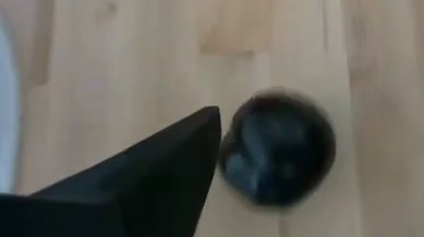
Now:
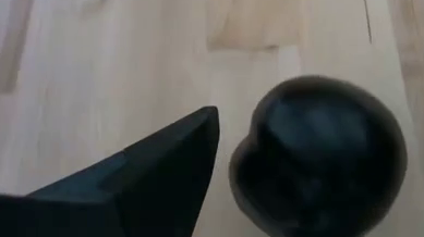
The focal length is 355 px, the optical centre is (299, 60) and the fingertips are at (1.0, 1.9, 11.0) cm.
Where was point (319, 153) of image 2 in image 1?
[273, 152]
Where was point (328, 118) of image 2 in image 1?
[280, 127]
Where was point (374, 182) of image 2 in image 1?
[308, 169]
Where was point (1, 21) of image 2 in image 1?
[30, 23]
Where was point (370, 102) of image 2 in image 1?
[312, 115]
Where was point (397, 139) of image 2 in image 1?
[329, 139]
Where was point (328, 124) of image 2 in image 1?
[280, 132]
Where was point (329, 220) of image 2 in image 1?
[277, 192]
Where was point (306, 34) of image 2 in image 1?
[276, 44]
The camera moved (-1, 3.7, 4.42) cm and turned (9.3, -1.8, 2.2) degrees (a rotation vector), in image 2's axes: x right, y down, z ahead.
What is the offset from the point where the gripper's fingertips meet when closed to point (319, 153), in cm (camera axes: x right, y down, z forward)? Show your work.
In image 1: (273, 152)
Lens distortion: small
With the camera's turn undone = (273, 152) rotated by (-9.3, 1.8, -2.2) degrees = (288, 217)
Shift in y = 217 − 153 = 64 px
Pixels from centre = 217 − 60 = 157 px
Depth = (focal length × move down − pixels from centre × move ahead) ÷ shift = (355 × 3.7 − 157 × 4.42) ÷ 64 = (1313.5 − 693.94) ÷ 64 = 619.56 ÷ 64 = 9.7 cm
Right of the camera = (x − centre x) × depth ÷ focal length = (319 − 299) × 9.7 ÷ 355 = 0.5 cm
Down from the camera = (y − centre y) × depth ÷ focal length = (153 − 60) × 9.7 ÷ 355 = 2.5 cm
From the fingertips = (right, down, depth) − fingertips = (0.5, 2.5, 9.7) − (1.0, 1.9, 11.0) = (-0.5, 0.6, -1.3) cm
Would the fingertips close on that exact spot? yes
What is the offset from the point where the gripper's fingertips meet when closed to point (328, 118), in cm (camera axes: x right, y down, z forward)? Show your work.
In image 1: (280, 127)
Lens distortion: small
With the camera's turn undone = (280, 127) rotated by (-9.3, 1.8, -2.2) degrees = (294, 190)
Shift in y = 190 − 118 = 72 px
Pixels from centre = 190 − 60 = 130 px
Depth = (focal length × move down − pixels from centre × move ahead) ÷ shift = (355 × 3.7 − 130 × 4.42) ÷ 72 = (1313.5 − 574.6) ÷ 72 = 738.9 ÷ 72 = 10.3 cm
Right of the camera = (x − centre x) × depth ÷ focal length = (328 − 299) × 10.3 ÷ 355 = 0.8 cm
Down from the camera = (y − centre y) × depth ÷ focal length = (118 − 60) × 10.3 ÷ 355 = 1.7 cm
From the fingertips = (right, down, depth) − fingertips = (0.8, 1.7, 10.3) − (1.0, 1.9, 11.0) = (-0.2, -0.2, -0.7) cm
Would the fingertips close on that exact spot? yes
